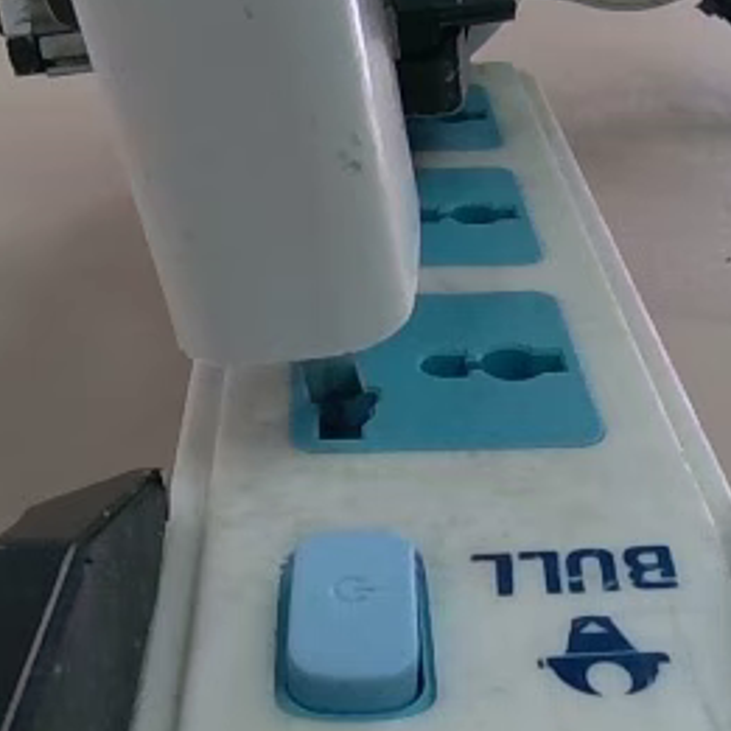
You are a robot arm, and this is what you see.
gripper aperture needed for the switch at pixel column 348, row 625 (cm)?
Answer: approx. 1.3 centimetres
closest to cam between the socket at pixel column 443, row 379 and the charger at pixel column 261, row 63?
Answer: the charger
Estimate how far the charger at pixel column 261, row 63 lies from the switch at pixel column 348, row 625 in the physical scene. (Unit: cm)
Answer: approx. 4.6 centimetres
